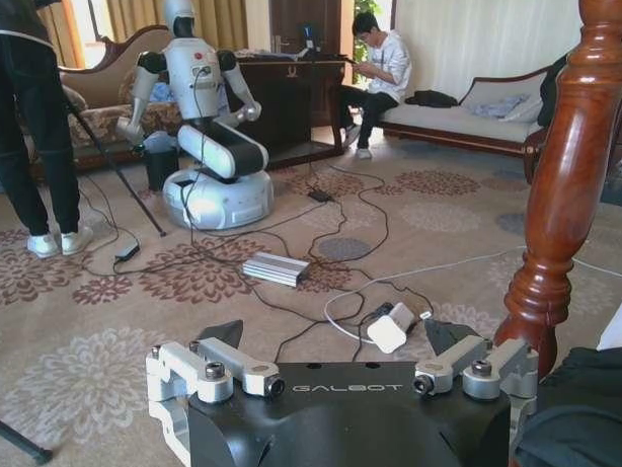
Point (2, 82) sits 4.9 feet from the camera.
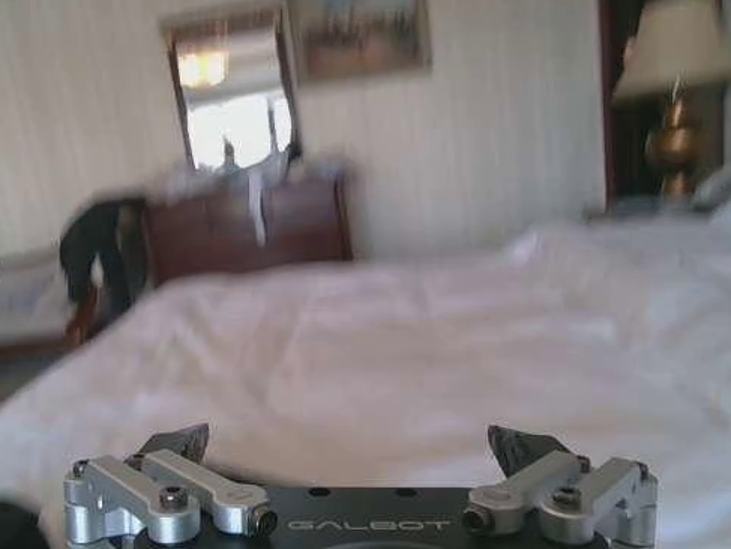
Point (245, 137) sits 11.8 feet from the camera.
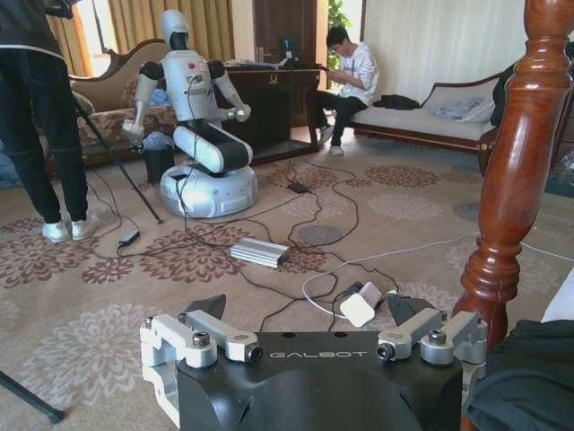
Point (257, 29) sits 13.6 feet from the camera.
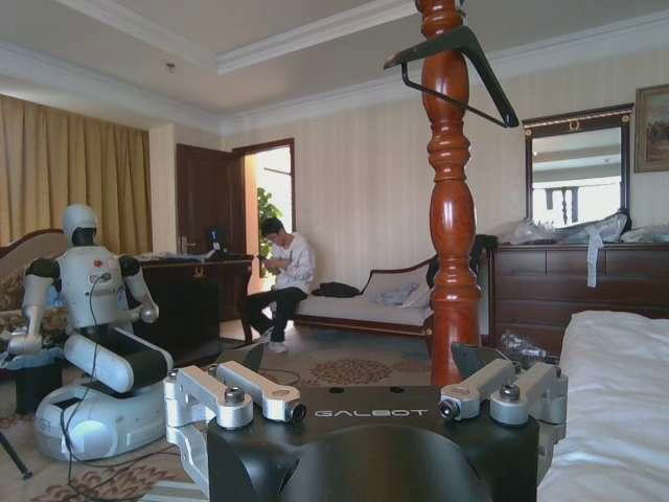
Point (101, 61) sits 11.8 feet from the camera.
